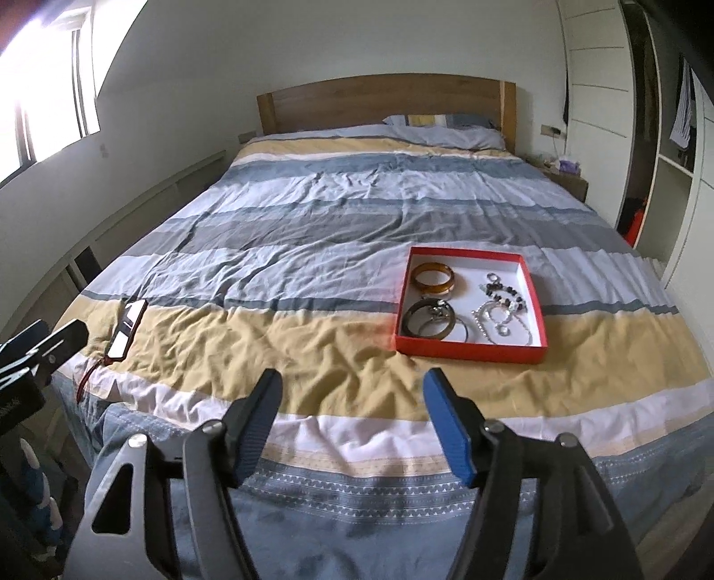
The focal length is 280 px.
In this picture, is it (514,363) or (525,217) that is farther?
(525,217)

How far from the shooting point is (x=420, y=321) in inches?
15.16

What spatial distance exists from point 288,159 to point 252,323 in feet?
3.94

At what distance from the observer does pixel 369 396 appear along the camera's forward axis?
29.9 centimetres

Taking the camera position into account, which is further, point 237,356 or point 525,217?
point 525,217

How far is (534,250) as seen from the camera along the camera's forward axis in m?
0.47

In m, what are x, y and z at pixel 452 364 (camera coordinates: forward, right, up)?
(0.322, 0.125, -0.080)

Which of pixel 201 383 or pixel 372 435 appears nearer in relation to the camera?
pixel 372 435

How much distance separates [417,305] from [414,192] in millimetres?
507

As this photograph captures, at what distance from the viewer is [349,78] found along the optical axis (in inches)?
55.42

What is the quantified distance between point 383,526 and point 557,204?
36.97 inches

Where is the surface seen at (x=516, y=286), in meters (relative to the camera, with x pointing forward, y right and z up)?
(0.407, 0.277, 0.024)

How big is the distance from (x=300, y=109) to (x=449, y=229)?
1689 millimetres

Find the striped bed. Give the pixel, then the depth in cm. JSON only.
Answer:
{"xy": [312, 249], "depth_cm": 55.5}

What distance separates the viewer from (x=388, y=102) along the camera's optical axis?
1.48 metres

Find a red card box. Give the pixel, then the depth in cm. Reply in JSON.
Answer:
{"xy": [468, 351], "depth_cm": 31.3}

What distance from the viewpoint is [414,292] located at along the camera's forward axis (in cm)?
42.7

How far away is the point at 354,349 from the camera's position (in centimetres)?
34.8

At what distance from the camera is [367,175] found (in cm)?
95.7
